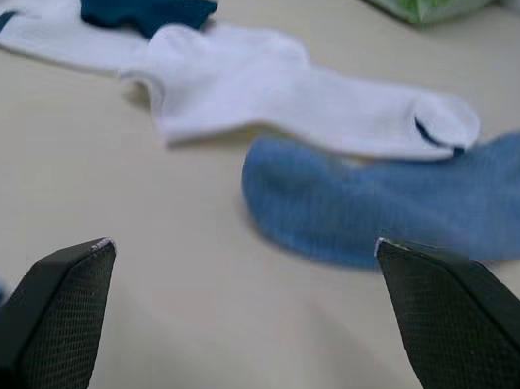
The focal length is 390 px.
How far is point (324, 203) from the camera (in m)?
0.161
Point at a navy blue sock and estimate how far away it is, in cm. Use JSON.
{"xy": [146, 2], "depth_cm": 26.2}
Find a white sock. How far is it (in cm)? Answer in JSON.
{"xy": [44, 29], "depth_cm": 22.5}
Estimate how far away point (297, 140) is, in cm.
21.6
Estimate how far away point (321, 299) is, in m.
0.156
